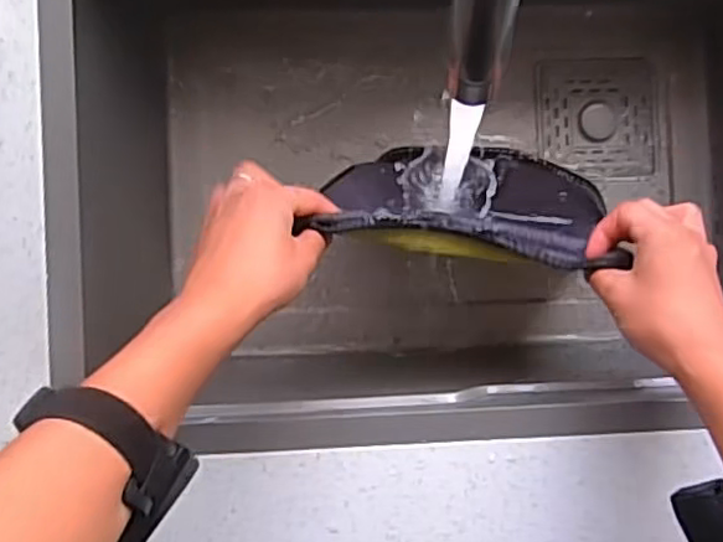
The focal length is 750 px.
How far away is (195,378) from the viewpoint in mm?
427

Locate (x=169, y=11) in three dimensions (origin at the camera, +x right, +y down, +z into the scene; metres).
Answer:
(-0.178, -0.245, 0.713)

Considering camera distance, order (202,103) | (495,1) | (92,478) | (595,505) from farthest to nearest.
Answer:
(202,103) > (595,505) > (92,478) > (495,1)

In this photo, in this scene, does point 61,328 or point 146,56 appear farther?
point 146,56

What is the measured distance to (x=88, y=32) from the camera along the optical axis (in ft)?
1.837

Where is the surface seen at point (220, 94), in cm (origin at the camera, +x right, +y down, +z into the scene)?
(-13.5, -17.3, 74.2)

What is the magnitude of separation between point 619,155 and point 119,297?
1.617ft

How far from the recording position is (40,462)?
35.9cm

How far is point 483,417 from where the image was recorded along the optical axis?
556 mm

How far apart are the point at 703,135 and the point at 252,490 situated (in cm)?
54.4

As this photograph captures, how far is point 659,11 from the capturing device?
72.6 cm

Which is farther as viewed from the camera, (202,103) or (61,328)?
(202,103)

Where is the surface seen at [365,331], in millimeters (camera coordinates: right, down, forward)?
(6, 59, 767)

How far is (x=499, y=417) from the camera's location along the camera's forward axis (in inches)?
21.88

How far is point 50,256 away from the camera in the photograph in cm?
56.1

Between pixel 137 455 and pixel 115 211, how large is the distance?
0.285m

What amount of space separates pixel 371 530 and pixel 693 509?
0.756 feet

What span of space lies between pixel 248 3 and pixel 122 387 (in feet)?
1.467

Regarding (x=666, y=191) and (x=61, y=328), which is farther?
(x=666, y=191)

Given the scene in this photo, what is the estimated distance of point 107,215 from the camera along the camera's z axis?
604 millimetres

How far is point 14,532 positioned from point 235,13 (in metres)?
0.519

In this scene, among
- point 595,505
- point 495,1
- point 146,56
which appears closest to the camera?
point 495,1

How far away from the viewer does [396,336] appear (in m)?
0.766
